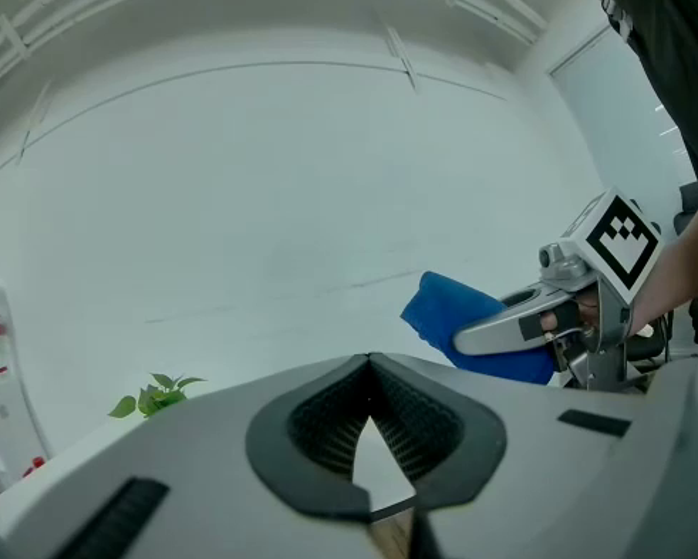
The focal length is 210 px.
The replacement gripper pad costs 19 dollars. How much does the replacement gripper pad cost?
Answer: 19 dollars
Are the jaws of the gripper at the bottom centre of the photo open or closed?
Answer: The gripper's jaws look closed, with their tips meeting.
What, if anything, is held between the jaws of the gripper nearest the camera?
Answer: Nothing that can be seen
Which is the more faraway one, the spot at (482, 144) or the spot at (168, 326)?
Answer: spot at (482, 144)
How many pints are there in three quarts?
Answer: There are six pints in three quarts.
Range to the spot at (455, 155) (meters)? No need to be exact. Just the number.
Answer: 0.87
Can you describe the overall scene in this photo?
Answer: A wrist or hand-held camera looks past a gripper with dark jaws toward a plain white wall. On the right, a person's hand works another gripper device with a black-and-white marker on it, next to something blue that looks like cloth. A green leafy plant is visible at the lower left.
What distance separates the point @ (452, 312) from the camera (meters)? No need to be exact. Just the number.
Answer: 0.18
